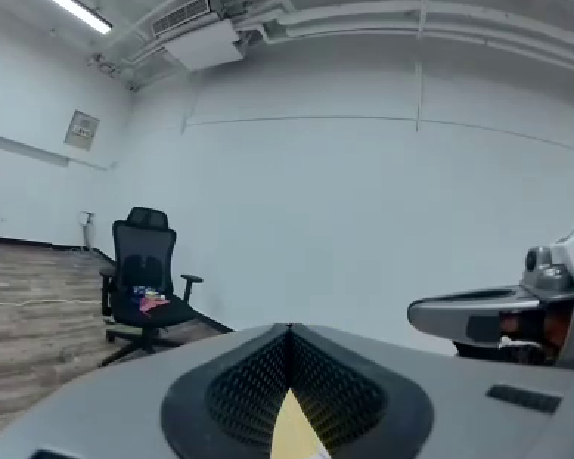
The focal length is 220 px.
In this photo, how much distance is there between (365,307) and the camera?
5.204 ft

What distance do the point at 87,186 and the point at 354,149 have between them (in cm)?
406.2

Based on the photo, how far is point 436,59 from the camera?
1.49 metres

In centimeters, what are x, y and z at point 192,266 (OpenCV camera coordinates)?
(-101.0, 40.1, 227.5)

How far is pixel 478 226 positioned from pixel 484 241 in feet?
0.38

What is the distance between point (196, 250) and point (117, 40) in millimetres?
3100

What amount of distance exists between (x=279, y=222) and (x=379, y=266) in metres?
0.90

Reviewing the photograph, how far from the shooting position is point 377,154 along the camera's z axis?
5.415 feet

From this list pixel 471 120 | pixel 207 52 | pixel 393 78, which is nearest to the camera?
pixel 471 120

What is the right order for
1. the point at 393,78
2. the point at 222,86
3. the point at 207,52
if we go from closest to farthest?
the point at 393,78, the point at 207,52, the point at 222,86

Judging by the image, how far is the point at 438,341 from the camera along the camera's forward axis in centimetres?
134.9

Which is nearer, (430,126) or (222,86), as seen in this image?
(430,126)

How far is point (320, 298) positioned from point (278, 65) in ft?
7.95

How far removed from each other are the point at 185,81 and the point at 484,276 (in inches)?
161.38

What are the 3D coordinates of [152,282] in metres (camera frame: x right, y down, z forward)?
(-1.037, 0.419, 1.558)

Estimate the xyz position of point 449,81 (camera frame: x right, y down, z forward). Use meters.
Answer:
(1.401, -1.259, 1.443)

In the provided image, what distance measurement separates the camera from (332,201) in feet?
5.77

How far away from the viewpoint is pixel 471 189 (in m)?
1.35

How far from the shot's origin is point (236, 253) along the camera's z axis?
6.776ft

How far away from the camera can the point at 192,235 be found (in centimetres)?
231.1

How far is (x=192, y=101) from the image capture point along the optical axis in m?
2.58

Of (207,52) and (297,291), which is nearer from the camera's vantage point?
(297,291)
